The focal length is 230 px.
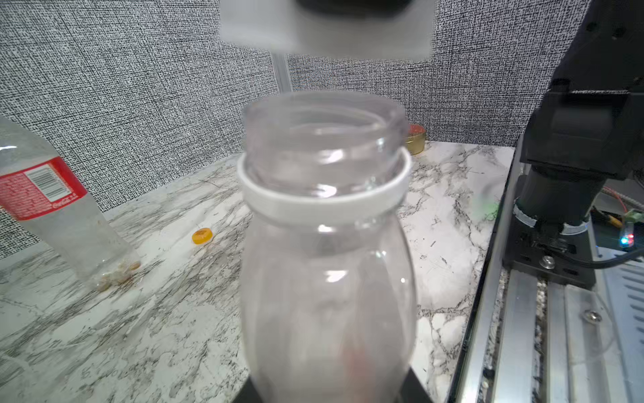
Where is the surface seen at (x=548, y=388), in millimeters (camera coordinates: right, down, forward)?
(162, 127, 165)

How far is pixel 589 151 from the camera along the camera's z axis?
0.209 m

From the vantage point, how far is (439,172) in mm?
436

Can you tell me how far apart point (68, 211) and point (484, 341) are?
0.453 meters

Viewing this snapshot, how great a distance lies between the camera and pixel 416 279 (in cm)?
25.4

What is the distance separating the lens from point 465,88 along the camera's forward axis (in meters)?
0.522

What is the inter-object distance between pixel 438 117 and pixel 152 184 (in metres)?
0.774

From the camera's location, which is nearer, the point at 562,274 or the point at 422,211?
the point at 562,274

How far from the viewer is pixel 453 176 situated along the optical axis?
414 mm

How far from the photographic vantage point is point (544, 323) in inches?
7.98

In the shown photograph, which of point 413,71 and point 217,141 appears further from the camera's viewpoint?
point 217,141

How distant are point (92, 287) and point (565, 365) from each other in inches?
20.30

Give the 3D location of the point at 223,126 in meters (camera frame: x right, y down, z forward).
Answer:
(-0.339, -0.237, 0.721)

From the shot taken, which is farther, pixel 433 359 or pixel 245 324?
pixel 245 324

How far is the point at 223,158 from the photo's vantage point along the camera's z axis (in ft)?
2.194

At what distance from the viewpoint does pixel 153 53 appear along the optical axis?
0.546 m

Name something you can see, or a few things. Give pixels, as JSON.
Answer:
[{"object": "short bottle", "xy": [327, 278]}]

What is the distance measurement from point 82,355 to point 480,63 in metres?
0.769
